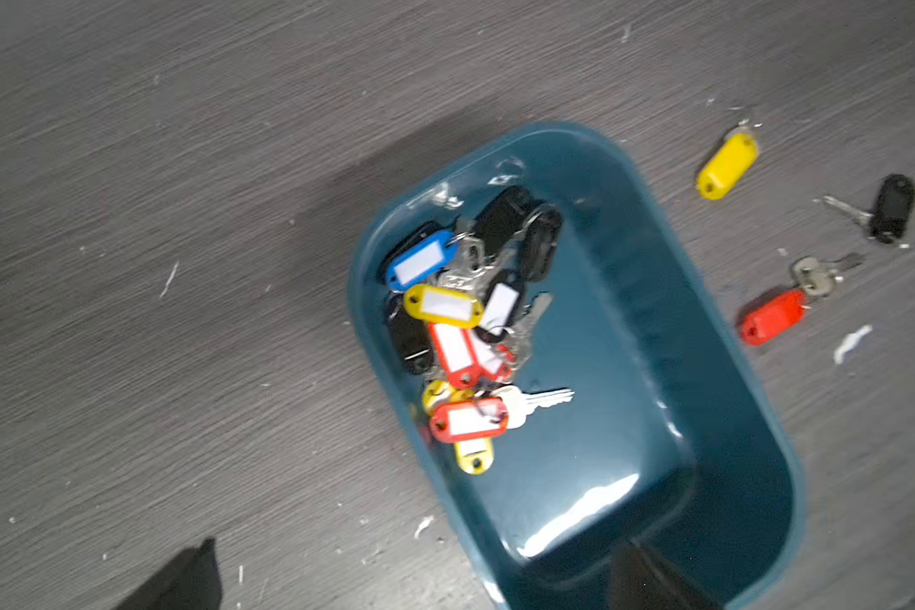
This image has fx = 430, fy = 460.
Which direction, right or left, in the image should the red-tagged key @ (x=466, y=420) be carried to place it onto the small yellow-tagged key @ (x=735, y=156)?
right
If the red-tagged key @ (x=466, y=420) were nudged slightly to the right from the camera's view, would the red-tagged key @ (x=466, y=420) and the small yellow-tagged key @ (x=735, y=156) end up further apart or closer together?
closer together
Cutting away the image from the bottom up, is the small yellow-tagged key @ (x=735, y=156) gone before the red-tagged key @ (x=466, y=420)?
no
